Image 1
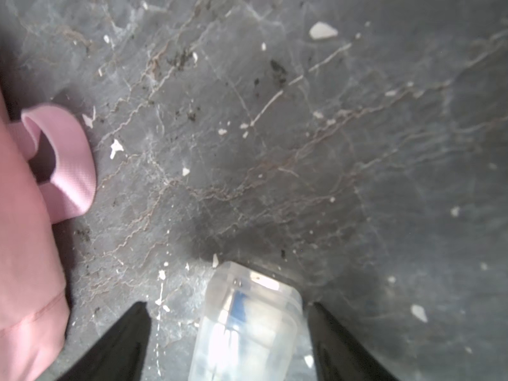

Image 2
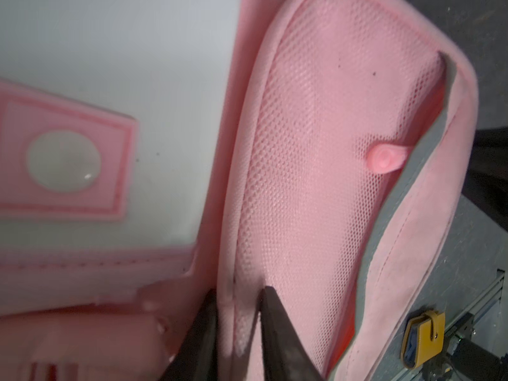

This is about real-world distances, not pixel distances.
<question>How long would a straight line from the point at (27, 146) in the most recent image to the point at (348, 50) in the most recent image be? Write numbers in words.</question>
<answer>five inches</answer>
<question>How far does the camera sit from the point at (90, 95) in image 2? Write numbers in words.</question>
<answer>two inches</answer>
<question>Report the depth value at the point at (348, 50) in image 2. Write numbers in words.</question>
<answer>four inches</answer>
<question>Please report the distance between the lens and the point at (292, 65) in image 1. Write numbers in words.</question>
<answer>three inches</answer>
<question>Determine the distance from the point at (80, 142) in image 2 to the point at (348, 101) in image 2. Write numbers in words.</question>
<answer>four inches</answer>
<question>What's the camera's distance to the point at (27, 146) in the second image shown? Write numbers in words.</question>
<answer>two inches</answer>
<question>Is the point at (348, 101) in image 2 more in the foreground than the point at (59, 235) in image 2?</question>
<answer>no</answer>
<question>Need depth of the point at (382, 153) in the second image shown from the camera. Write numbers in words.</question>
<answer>five inches</answer>
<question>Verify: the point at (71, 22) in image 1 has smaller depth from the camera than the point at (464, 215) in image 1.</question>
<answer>no</answer>
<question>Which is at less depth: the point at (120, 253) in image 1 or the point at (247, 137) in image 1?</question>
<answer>the point at (247, 137) in image 1</answer>
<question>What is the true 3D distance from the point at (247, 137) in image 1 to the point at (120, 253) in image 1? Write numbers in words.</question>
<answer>four inches</answer>
